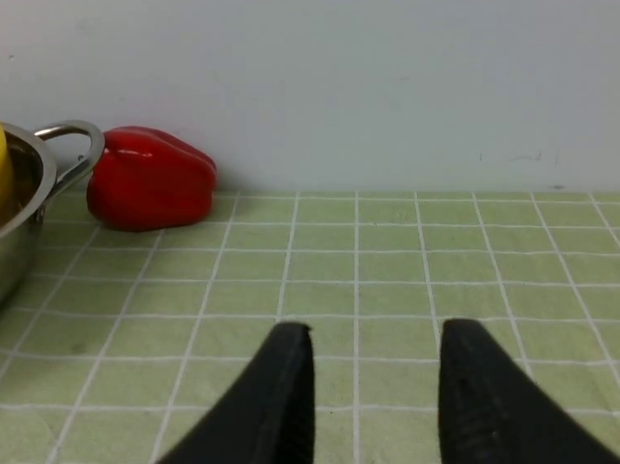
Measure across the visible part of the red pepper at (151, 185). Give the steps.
Physical span ≈ 7.3 cm
Opposite edges: (142, 230), (163, 132)
Apparent span = √((163 − 142)² + (230 − 132)²) = 100 px
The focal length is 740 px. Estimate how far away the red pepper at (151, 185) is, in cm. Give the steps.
Distance from the camera = focal length × physical span / apparent span = 740 × 7.3 / 100 = 54.0 cm
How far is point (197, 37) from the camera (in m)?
0.563
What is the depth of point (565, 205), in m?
0.596
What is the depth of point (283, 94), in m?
0.582
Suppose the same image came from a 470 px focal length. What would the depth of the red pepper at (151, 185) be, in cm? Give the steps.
Distance from the camera = focal length × physical span / apparent span = 470 × 7.3 / 100 = 34.3 cm
